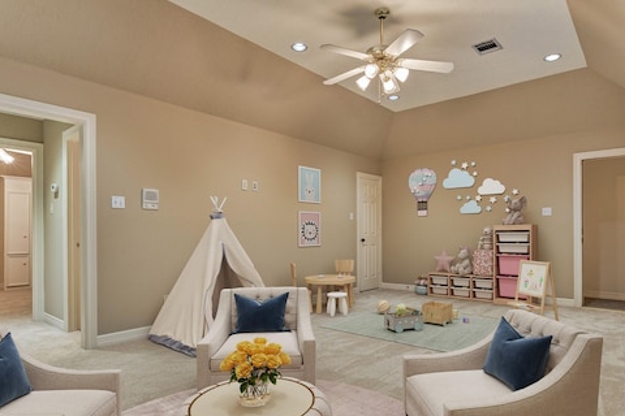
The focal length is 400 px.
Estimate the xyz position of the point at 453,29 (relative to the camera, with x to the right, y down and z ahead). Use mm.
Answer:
(1408, -1763, 3987)

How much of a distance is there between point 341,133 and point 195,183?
2.80m

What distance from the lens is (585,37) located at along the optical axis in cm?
396

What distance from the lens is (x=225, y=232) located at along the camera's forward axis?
4413mm

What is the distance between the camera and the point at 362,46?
442cm

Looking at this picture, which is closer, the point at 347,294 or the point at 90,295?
the point at 90,295

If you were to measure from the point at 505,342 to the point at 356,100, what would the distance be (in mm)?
4988

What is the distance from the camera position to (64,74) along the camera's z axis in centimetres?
406

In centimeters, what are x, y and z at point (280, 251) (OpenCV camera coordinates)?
(-48, 68, 612)

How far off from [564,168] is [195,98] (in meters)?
5.43

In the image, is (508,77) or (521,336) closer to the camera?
(521,336)

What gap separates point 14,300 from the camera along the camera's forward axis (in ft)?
22.7

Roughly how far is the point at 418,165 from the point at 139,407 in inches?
247

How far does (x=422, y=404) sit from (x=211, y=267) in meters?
2.71

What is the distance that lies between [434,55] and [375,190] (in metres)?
3.74

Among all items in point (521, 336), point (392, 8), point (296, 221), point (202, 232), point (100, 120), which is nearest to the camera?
point (521, 336)

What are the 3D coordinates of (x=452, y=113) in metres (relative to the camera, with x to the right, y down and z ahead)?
(2.31, -1.54, 6.50)

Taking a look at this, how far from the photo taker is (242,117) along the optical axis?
5.59 metres

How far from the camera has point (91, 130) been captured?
13.9 ft

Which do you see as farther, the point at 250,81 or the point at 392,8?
the point at 250,81

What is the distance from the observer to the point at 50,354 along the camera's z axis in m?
3.96

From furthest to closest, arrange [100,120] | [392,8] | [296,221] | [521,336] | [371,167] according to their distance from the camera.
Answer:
1. [371,167]
2. [296,221]
3. [100,120]
4. [392,8]
5. [521,336]

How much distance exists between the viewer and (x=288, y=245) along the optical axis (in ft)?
20.5
